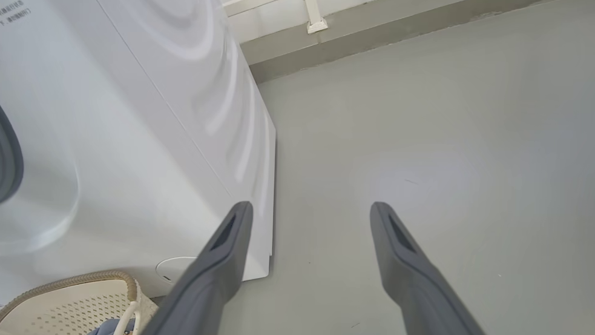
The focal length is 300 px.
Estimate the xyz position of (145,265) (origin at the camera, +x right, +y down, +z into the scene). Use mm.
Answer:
(-217, 140, 432)

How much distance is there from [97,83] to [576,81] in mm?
804

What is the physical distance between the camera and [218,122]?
0.421 meters

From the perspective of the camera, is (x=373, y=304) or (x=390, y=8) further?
(x=390, y=8)

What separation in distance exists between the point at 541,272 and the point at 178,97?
0.489 meters

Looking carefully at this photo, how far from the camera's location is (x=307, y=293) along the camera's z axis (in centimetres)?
45.2

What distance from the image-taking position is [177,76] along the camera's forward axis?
0.335m

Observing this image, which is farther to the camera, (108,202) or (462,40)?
(462,40)

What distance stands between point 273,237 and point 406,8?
831 millimetres

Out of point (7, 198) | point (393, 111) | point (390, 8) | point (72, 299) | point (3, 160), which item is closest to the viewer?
point (3, 160)

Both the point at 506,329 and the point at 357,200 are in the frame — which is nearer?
the point at 506,329

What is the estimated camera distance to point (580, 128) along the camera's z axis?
495 millimetres

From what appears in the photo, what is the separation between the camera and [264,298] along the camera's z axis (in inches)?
18.45

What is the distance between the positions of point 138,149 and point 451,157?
0.506m

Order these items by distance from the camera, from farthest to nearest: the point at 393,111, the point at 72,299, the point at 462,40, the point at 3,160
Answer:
the point at 462,40 > the point at 393,111 > the point at 72,299 > the point at 3,160

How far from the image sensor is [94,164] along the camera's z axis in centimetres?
29.7

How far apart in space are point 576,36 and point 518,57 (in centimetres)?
15.1

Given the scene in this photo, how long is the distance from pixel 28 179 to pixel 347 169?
0.490 meters

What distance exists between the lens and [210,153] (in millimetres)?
378

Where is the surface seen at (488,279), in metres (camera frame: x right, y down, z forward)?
(0.249, 0.146, 0.385)

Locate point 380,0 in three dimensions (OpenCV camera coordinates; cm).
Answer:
(29.2, -58.2, 102.8)

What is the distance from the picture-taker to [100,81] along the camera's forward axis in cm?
23.8

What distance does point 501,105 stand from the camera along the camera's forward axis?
59.6cm
